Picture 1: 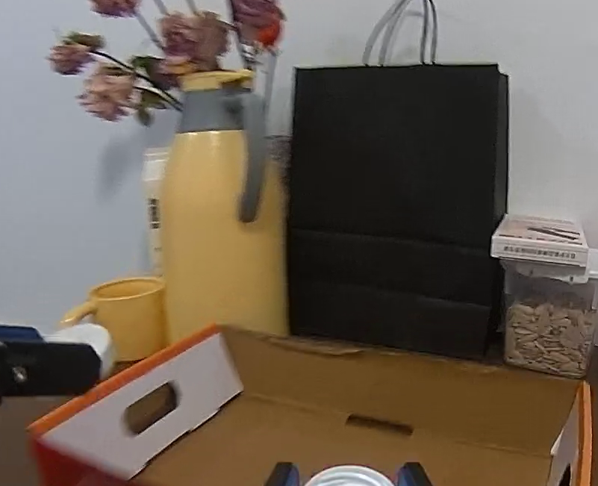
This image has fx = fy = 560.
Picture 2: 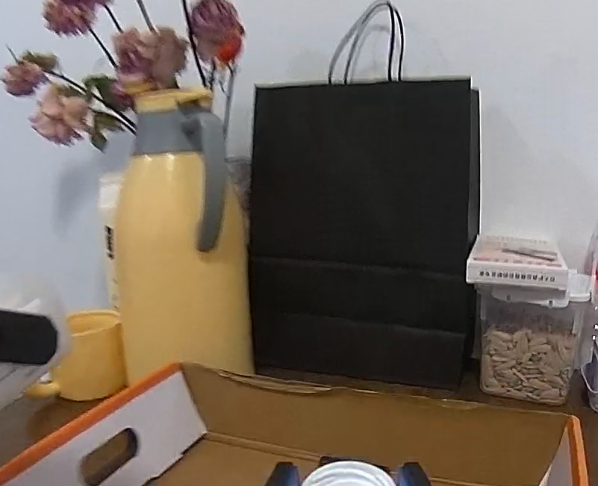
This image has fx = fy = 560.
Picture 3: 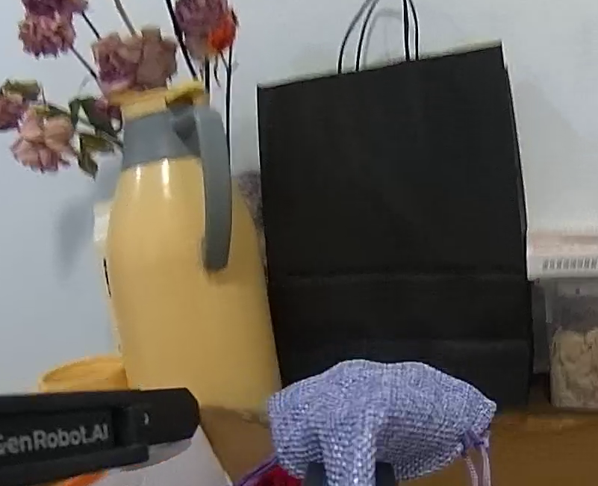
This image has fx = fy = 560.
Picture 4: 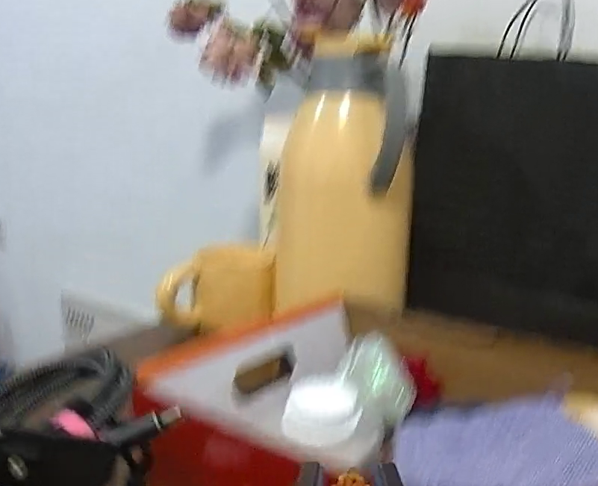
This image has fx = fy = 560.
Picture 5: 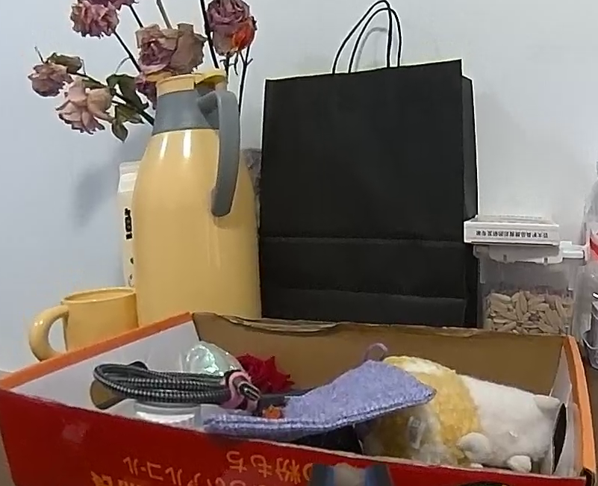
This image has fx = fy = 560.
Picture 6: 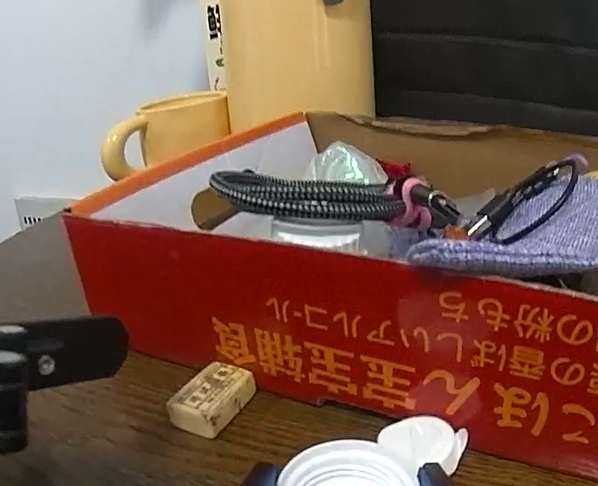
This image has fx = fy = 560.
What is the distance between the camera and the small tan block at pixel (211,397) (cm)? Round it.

21 cm

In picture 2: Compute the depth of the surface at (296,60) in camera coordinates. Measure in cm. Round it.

71 cm

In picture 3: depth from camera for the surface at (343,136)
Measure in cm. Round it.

53 cm

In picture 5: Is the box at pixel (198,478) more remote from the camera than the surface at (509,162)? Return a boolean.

False

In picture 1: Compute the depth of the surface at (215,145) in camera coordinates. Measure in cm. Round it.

56 cm

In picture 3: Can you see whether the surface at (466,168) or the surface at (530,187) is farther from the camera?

The surface at (530,187)

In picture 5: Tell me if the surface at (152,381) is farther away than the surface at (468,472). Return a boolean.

True

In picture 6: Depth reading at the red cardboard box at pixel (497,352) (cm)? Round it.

16 cm

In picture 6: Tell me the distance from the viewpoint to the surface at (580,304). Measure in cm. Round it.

14 cm

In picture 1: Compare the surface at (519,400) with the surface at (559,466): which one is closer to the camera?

The surface at (559,466)

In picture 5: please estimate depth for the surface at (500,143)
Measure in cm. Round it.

67 cm

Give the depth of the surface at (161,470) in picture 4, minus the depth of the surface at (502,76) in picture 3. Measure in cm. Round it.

-14 cm

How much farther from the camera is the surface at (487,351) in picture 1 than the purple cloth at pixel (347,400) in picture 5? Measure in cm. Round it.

37 cm

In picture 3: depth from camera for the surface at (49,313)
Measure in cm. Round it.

89 cm

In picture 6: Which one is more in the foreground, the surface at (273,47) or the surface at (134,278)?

The surface at (134,278)

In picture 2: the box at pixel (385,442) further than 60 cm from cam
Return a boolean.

False

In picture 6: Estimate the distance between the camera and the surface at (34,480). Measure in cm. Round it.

19 cm

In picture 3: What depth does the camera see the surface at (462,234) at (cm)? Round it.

47 cm

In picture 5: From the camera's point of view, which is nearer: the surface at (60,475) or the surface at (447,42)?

The surface at (60,475)

